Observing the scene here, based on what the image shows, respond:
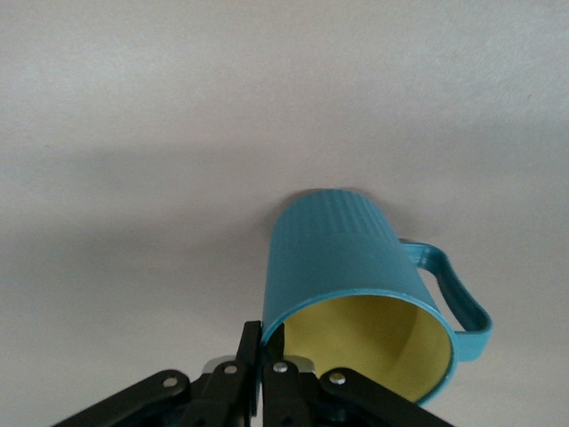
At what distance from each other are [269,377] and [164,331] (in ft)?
0.589

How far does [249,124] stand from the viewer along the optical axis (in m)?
0.209

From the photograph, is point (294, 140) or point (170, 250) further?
point (170, 250)

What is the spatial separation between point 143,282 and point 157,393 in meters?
0.165

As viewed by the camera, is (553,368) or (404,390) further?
(553,368)

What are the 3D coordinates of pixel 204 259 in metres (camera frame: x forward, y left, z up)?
(0.241, 0.058, -0.031)

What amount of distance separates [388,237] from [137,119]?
0.545 ft

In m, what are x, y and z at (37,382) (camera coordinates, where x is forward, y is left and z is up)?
(0.298, 0.218, -0.146)

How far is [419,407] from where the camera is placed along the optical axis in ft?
0.310

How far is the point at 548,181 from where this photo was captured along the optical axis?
20.7cm

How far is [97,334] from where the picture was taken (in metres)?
0.276

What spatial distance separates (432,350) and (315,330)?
0.065 metres

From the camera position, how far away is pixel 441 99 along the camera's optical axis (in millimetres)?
196

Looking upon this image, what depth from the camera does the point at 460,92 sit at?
0.194 m

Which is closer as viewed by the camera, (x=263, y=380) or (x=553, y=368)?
(x=263, y=380)

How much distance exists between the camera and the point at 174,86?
0.675 feet

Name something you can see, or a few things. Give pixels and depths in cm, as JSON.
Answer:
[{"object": "cup", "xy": [356, 294], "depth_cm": 12.8}]

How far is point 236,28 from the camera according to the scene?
0.628ft
